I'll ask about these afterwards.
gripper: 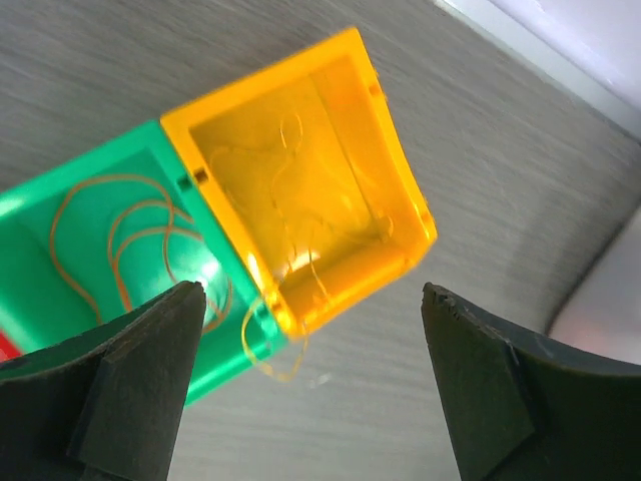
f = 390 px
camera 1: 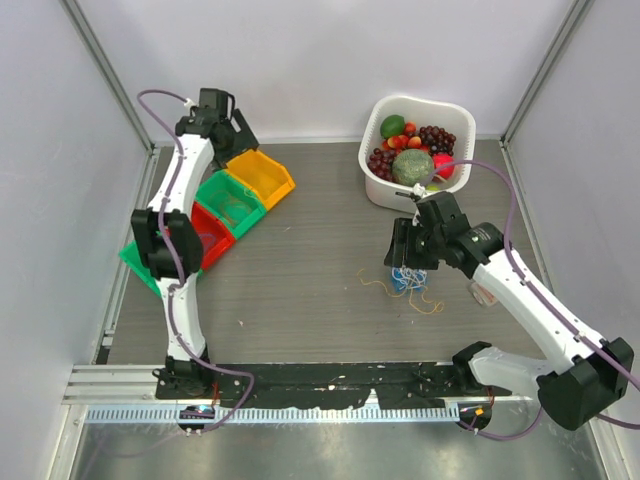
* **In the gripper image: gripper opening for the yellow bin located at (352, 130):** 11.8 centimeters.
